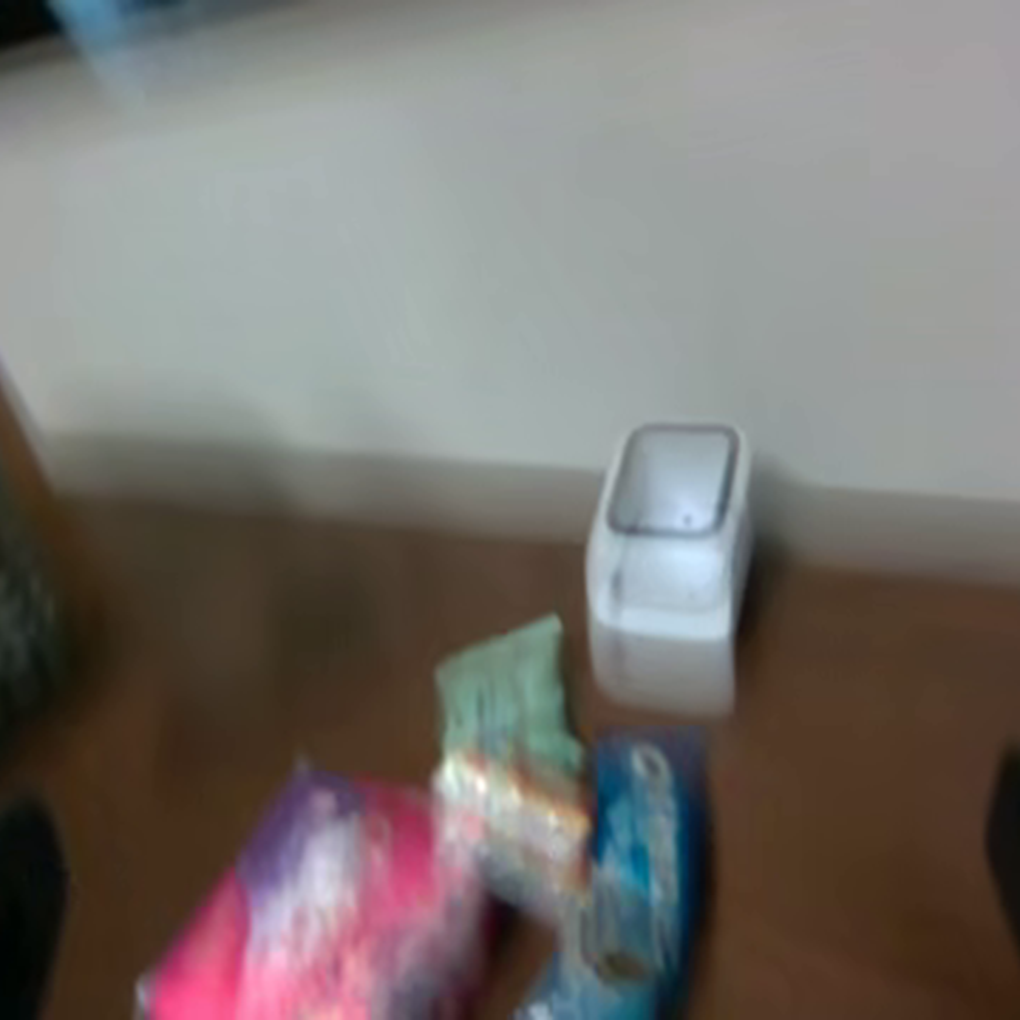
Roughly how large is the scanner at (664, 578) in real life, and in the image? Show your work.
True size ≈ 17.2 cm
Edges: (650, 706), (683, 424)
Size in pixels = √((683 − 650)² + (706 − 424)²) = 284 px
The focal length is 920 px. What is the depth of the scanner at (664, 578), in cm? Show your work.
Distance from the camera = focal length × true size / size in pixels = 920 × 17.2 / 284 = 55.7 cm
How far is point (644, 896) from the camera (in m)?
0.383
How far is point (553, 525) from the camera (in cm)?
67.2
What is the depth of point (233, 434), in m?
0.898
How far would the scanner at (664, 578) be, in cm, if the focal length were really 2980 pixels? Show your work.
Distance from the camera = focal length × true size / size in pixels = 2980 × 17.2 / 284 = 180.5 cm
